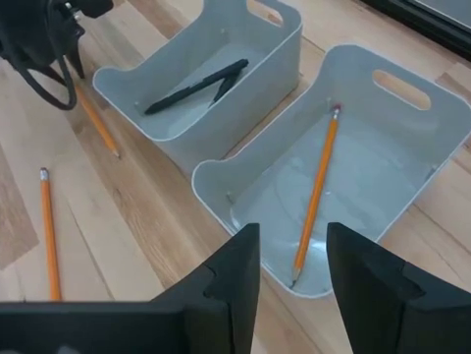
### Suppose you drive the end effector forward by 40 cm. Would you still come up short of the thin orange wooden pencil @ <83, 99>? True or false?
False.

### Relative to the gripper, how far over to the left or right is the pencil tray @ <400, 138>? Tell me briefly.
Roughly 12.5 cm right for the pencil tray @ <400, 138>.

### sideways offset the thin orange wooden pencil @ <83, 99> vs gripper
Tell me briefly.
Around 25.1 cm left.

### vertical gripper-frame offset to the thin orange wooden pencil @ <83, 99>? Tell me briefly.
Just 0.6 cm up.

